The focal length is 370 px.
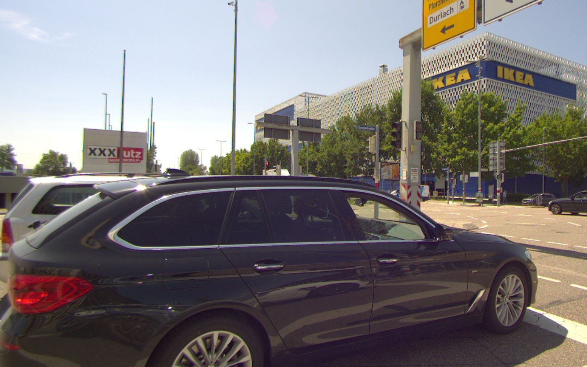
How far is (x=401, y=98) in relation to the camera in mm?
11321

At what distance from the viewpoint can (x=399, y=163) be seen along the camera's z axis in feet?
37.1

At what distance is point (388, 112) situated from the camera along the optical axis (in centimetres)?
6385

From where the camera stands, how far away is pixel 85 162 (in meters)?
33.6

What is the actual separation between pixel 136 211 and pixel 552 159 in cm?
6051

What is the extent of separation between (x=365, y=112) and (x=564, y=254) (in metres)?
70.6

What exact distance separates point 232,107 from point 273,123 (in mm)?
4813

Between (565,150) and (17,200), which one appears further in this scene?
(565,150)

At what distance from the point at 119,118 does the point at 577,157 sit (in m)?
55.0

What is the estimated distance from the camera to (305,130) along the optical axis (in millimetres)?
29223

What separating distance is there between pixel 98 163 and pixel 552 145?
58.7 metres

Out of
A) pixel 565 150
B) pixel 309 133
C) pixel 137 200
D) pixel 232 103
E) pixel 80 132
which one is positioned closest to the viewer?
pixel 137 200

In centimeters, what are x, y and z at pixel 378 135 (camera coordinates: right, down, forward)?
(1790, -963, 7691)

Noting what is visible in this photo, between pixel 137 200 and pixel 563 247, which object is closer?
pixel 137 200

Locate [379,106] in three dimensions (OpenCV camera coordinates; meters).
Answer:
(17.62, -15.24, 75.02)

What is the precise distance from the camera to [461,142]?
1991 inches

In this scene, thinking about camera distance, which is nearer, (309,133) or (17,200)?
(17,200)

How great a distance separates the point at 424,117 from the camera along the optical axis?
60063 millimetres

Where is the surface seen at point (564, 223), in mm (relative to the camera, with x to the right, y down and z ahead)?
(9975, 1438, 13034)

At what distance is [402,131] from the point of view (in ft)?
36.8

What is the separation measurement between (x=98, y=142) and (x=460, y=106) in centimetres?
4622

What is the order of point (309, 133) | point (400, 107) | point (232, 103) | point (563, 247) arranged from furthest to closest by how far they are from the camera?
point (309, 133)
point (232, 103)
point (400, 107)
point (563, 247)

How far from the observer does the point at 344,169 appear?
7353 centimetres
